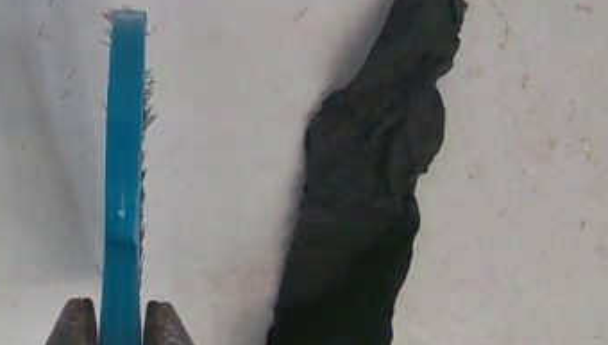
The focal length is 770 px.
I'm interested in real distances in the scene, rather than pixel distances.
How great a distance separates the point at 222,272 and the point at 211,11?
95 millimetres

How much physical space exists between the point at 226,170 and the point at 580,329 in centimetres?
16.2

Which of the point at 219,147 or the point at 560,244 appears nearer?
the point at 219,147

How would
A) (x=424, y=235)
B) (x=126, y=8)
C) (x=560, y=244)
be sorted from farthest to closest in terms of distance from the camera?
(x=560, y=244) → (x=424, y=235) → (x=126, y=8)

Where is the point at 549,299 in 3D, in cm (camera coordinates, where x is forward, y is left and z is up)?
(33.1, -9.5, -5.2)

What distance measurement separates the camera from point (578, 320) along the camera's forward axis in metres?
0.336

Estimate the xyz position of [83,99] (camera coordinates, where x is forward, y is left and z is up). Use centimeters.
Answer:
(26.3, 7.7, 2.6)

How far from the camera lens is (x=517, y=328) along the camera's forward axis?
1.071 ft

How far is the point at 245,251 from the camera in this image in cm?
28.5

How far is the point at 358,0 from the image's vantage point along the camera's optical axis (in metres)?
0.298

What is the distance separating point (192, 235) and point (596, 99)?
0.559 feet

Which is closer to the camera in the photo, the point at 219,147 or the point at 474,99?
the point at 219,147

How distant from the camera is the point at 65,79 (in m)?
0.260

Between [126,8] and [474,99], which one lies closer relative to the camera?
[126,8]

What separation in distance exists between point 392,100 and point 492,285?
8.6 cm

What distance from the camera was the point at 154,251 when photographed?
0.273 m

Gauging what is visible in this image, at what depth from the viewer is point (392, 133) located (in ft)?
0.966

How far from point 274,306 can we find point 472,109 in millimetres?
108

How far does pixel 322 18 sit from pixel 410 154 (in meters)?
0.059

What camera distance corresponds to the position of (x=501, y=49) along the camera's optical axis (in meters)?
0.320

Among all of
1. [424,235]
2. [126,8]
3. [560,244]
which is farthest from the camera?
[560,244]

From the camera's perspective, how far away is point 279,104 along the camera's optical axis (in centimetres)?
28.9

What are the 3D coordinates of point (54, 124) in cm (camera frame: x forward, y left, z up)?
(25.9, 8.7, 1.7)
